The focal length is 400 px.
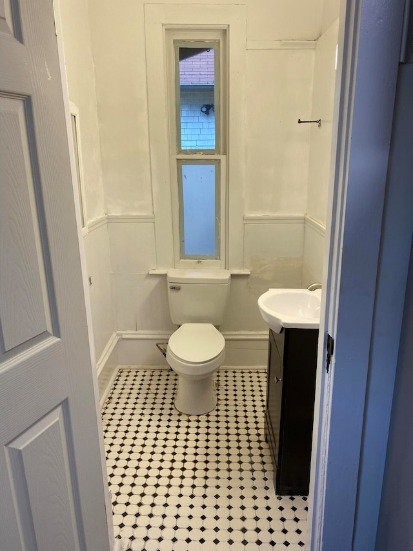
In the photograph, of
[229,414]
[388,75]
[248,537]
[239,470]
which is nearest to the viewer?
[388,75]

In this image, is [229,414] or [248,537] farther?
[229,414]

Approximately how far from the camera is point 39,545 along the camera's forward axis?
1002mm

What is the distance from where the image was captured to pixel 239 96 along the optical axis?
2426 millimetres

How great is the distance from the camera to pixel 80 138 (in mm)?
2232

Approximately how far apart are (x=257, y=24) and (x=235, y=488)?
251 cm

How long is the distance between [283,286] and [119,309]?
1170mm

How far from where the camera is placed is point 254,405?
2.51m

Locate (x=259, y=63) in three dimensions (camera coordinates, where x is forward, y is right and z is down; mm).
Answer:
(2395, 314, -1262)

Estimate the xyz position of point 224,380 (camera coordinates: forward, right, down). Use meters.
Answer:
(2.81, 0.12, 0.73)

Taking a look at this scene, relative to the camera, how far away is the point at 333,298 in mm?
1012

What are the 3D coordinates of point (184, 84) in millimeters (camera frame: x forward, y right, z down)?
(2523, -140, -1201)

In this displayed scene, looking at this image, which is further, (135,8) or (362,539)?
(135,8)

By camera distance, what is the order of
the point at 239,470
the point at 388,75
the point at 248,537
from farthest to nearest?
the point at 239,470, the point at 248,537, the point at 388,75

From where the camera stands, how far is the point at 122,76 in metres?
2.44

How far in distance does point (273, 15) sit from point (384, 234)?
6.54ft

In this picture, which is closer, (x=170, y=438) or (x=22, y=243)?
(x=22, y=243)

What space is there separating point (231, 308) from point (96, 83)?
168 cm

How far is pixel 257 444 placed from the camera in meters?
2.17

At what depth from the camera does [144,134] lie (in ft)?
8.29

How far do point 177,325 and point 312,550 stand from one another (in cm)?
176

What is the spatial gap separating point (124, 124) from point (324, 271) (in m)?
1.93

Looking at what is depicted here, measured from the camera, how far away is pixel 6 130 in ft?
2.68
